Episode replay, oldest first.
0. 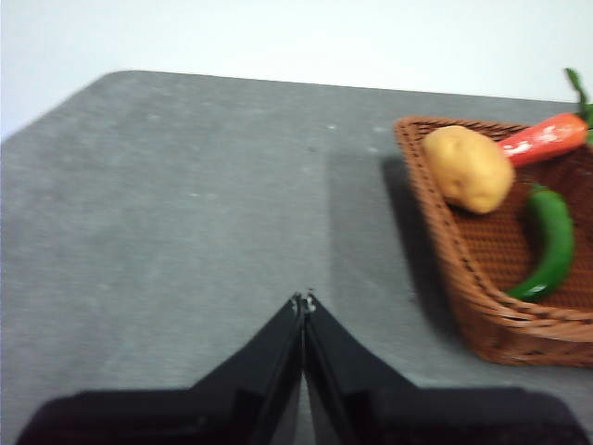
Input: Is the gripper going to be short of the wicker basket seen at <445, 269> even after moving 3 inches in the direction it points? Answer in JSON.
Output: {"result": true}
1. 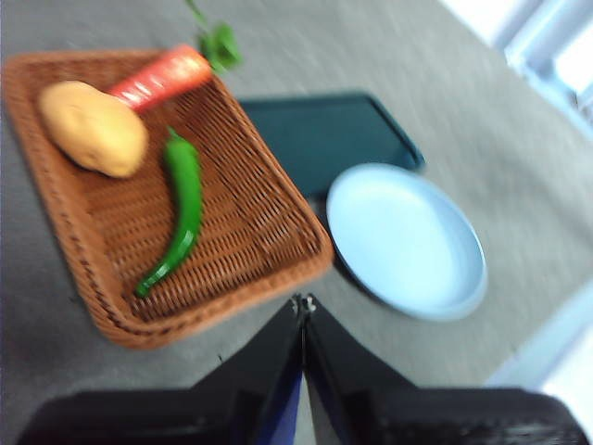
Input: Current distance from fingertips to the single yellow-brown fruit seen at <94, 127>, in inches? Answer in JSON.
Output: {"result_in": 11.6}
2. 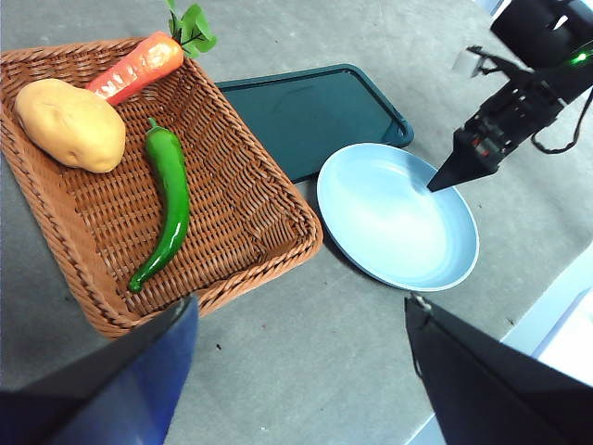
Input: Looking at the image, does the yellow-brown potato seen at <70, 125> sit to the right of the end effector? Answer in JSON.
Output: {"result": false}
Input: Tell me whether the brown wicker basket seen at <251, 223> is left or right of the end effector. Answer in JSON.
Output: {"result": "left"}
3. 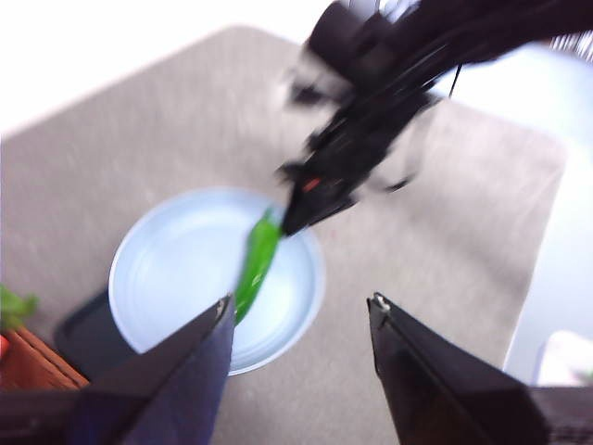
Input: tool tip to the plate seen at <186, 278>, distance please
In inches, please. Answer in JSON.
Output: {"result_in": 15.1}
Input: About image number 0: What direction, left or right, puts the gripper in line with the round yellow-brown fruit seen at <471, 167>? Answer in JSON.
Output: {"result": "right"}
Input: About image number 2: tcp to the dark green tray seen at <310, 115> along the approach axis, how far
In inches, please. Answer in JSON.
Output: {"result_in": 17.5}
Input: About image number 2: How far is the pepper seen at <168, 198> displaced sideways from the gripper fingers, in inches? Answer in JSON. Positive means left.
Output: {"left_in": 4.7}
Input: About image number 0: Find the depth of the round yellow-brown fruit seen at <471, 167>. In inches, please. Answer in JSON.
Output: {"result_in": 14.1}
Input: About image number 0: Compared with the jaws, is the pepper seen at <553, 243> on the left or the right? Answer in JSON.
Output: {"result": "right"}
